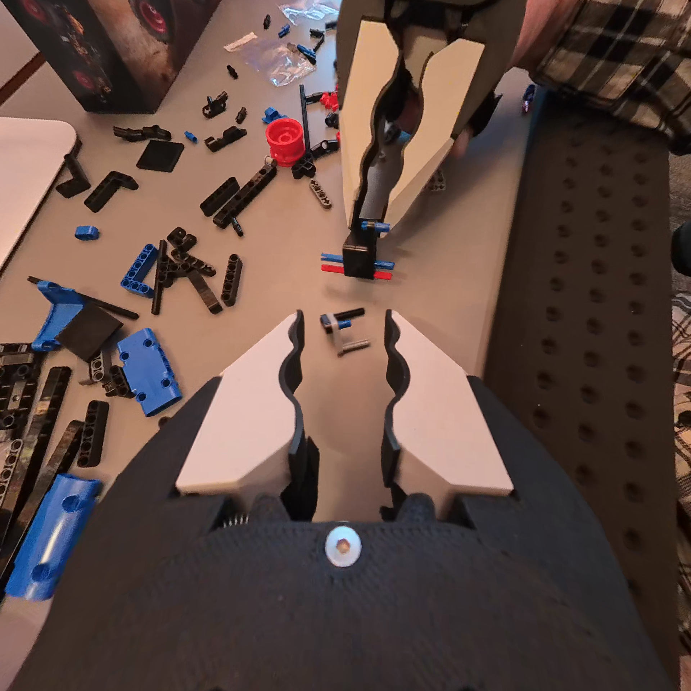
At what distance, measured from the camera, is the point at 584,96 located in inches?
8.74

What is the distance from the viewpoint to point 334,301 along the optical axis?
0.679 feet

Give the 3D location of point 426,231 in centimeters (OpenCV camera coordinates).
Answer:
(6.2, -8.8, 22.4)

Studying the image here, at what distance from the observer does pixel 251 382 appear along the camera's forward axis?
0.090 m

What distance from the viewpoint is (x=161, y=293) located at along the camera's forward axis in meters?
0.211

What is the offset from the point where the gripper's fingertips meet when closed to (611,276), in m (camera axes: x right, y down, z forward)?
(0.167, -0.028, 0.031)

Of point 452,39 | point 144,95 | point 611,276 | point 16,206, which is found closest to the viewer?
point 452,39

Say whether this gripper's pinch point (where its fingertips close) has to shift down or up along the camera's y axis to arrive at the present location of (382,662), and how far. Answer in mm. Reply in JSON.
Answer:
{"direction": "down", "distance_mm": 57}

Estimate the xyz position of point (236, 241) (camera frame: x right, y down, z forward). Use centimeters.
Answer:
(-8.5, -8.1, 22.7)

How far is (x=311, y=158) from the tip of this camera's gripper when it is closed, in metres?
0.170

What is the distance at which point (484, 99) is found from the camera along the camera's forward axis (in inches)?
5.96

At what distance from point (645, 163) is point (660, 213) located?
1.80 inches

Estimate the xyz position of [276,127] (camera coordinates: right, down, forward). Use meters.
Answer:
(-0.057, -0.182, 0.243)

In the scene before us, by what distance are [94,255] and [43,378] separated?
0.098 m

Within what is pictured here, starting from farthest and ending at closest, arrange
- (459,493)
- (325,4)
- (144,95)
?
(325,4) → (144,95) → (459,493)

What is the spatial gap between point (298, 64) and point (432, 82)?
221 mm

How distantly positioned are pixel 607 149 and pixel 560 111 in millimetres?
49

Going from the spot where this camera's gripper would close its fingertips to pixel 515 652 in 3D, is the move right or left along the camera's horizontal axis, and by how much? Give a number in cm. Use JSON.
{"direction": "right", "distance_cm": 2.3}

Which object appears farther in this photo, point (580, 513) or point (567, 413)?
point (567, 413)

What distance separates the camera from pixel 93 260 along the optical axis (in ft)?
0.740

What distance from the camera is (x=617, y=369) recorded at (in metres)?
0.163

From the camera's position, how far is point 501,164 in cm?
24.2

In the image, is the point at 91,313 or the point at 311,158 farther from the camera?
the point at 311,158

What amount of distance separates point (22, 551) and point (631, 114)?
48.5 cm

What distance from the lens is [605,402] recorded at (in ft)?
0.517

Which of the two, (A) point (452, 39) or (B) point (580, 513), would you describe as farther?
(A) point (452, 39)

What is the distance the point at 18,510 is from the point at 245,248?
21.2cm
